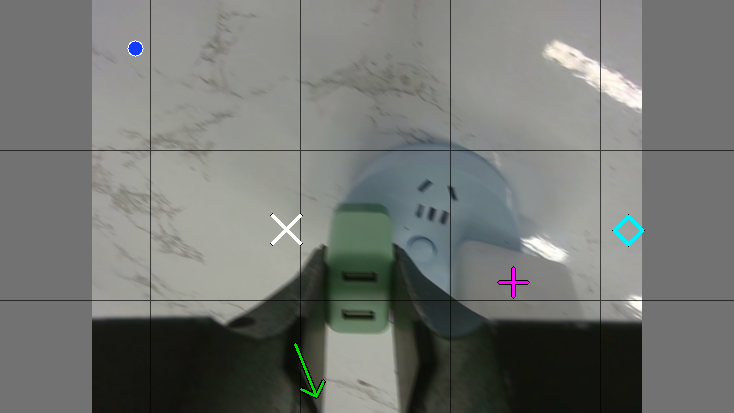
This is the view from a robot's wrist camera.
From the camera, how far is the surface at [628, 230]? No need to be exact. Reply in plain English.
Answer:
The camera is 18 cm from the surface at [628, 230].
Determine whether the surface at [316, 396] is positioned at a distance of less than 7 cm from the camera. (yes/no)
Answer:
No
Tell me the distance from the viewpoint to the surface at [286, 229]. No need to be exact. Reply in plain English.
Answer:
That's 24 cm.
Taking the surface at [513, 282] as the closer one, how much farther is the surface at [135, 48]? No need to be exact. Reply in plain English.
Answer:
I'd say 6 cm.
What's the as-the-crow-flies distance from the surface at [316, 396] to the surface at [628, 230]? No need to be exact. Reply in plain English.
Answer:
roughly 18 cm
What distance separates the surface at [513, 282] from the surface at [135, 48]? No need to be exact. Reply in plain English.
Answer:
Best guess: 25 cm.
